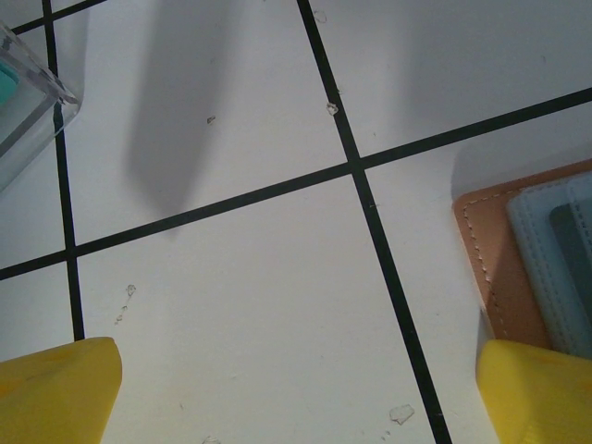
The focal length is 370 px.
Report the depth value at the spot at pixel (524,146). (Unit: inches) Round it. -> 4 in
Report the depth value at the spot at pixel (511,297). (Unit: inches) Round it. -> 4 in
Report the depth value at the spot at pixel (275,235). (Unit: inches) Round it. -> 4 in
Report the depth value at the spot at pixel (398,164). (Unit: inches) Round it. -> 4 in
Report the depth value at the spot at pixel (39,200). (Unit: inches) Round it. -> 5 in
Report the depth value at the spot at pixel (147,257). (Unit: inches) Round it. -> 5 in
